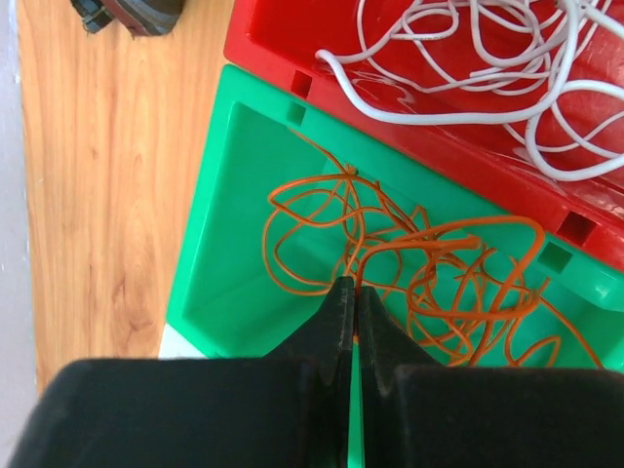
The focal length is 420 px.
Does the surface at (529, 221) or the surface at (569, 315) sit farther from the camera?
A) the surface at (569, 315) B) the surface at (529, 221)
A
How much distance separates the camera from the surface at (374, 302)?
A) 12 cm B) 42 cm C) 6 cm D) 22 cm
A
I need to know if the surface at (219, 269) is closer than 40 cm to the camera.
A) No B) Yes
B
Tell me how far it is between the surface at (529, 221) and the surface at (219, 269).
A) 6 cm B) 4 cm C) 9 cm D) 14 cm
D
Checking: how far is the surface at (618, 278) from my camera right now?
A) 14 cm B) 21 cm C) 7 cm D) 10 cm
D
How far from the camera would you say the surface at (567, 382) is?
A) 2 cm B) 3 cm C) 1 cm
B
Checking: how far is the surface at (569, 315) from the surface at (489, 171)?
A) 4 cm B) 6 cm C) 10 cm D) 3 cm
C
